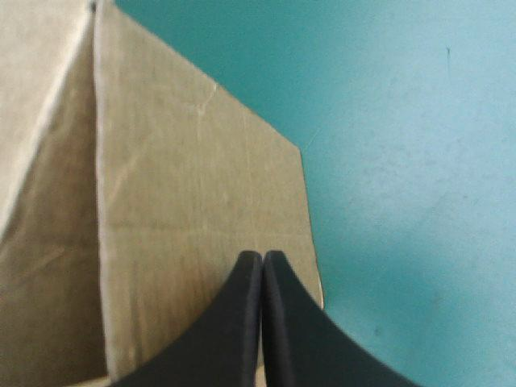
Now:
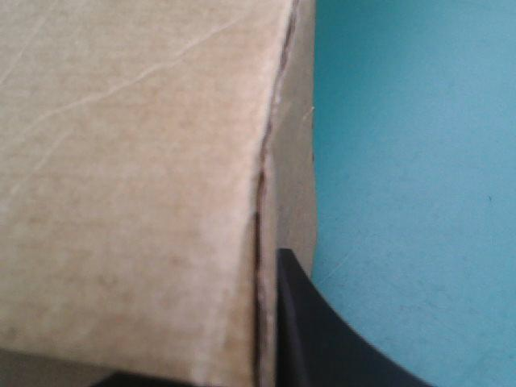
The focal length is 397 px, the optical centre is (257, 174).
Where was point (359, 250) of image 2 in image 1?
[323, 141]
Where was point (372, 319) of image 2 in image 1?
[338, 198]
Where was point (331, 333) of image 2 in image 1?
on the gripper
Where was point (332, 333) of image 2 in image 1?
on the gripper
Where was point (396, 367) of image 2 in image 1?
on the gripper
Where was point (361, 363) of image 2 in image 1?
on the gripper
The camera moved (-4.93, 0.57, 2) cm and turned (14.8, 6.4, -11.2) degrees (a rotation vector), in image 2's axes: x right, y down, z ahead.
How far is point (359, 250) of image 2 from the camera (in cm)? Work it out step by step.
In image 1: (323, 141)
Lens distortion: small
Corrected for the turn = (323, 141) rotated by (-14.8, -6.4, 11.2) degrees = (274, 253)
Disparity in x = 274 − 359 = -85 px
Pixels from centre = 274 − 257 = 17 px
Depth = (focal length × move right − pixels from centre × move ahead) ÷ disparity = (397 × (-4.93) − 17 × 2) ÷ (-85) = (-1957.21 − 34) ÷ (-85) = -1991.21 ÷ (-85) = 23.4 cm
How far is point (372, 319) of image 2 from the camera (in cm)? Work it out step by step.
In image 1: (338, 198)
Lens distortion: small
Corrected for the turn = (338, 198) rotated by (-14.8, -6.4, 11.2) degrees = (279, 315)
Disparity in x = 279 − 372 = -93 px
Pixels from centre = 279 − 257 = 22 px
Depth = (focal length × move right − pixels from centre × move ahead) ÷ disparity = (397 × (-4.93) − 22 × 2) ÷ (-93) = (-1957.21 − 44) ÷ (-93) = -2001.21 ÷ (-93) = 21.5 cm
